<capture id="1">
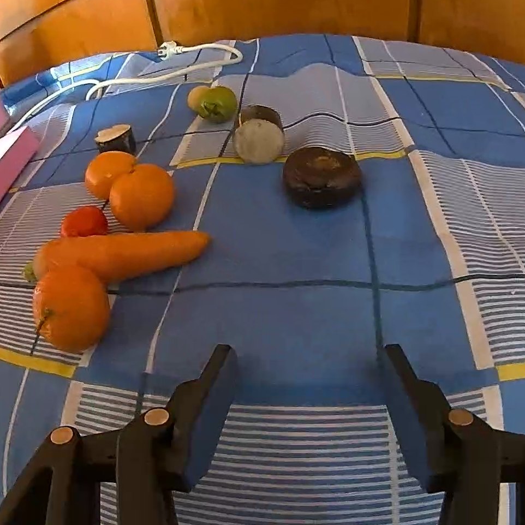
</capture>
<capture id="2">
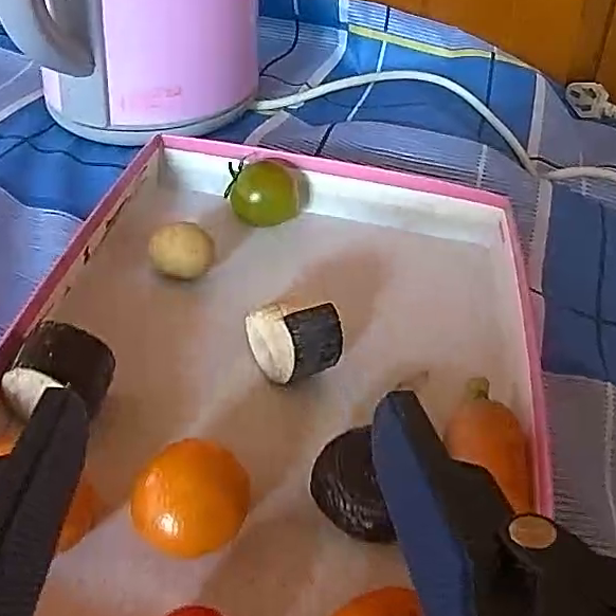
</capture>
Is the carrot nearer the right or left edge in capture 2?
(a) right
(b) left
a
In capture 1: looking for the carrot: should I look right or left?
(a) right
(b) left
b
